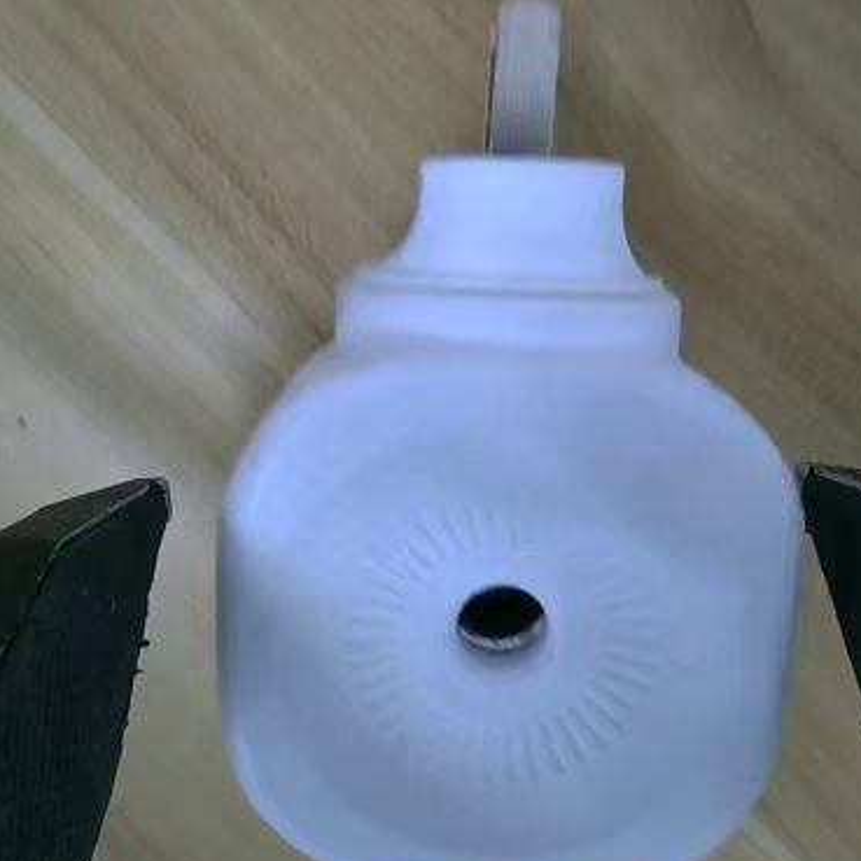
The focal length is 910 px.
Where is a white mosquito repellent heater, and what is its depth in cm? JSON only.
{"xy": [502, 621], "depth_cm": 8.8}
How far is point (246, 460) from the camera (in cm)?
8.8
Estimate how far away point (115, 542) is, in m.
0.09
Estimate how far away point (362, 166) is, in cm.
11.5
